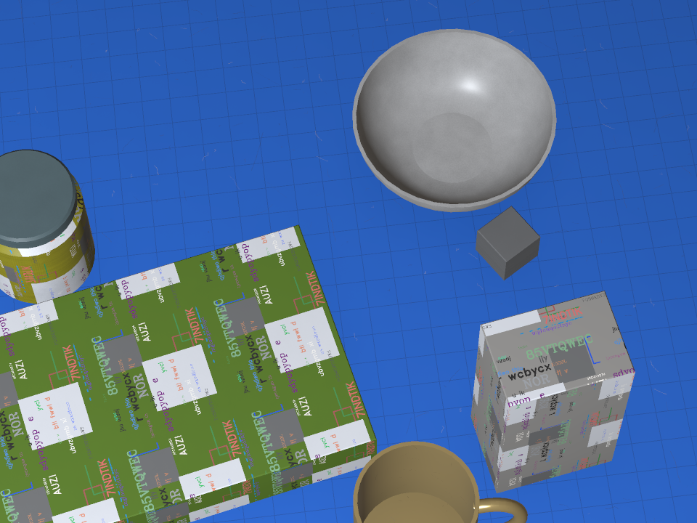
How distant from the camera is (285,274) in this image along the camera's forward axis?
176.0 cm

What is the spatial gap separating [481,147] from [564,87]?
0.089 m

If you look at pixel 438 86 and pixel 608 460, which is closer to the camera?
pixel 608 460

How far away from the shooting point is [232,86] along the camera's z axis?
6.200ft

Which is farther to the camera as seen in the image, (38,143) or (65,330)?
(38,143)

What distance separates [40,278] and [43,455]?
0.143 m

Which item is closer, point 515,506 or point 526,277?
point 515,506

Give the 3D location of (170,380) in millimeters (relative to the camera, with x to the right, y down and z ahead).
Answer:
(-132, 88, 1724)

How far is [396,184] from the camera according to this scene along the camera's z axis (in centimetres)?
182.6

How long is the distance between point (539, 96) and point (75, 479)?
18.80 inches

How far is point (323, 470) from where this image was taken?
1724mm

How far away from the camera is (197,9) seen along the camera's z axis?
192.2cm

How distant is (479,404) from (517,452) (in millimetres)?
55

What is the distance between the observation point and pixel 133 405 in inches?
67.53

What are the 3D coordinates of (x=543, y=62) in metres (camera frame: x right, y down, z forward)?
(0.159, -0.163, 1.897)

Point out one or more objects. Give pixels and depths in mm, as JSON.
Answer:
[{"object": "block", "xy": [507, 242], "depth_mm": 1788}]

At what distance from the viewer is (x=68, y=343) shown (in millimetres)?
1737

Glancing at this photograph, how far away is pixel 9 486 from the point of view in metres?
1.689
